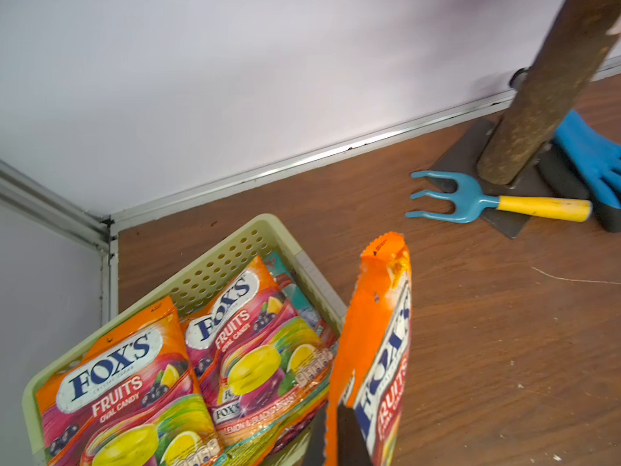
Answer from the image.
point (396, 110) vs point (149, 129) nearer camera:
point (149, 129)
point (579, 146) vs point (441, 463) nearer camera:
point (441, 463)
the pale yellow-green basket located at (216, 262) vs point (465, 132) nearer camera:
the pale yellow-green basket located at (216, 262)
point (343, 380) vs point (540, 63) nearer camera:
point (343, 380)
real distance point (343, 380) to the pale yellow-green basket located at (216, 262):
10.5 inches
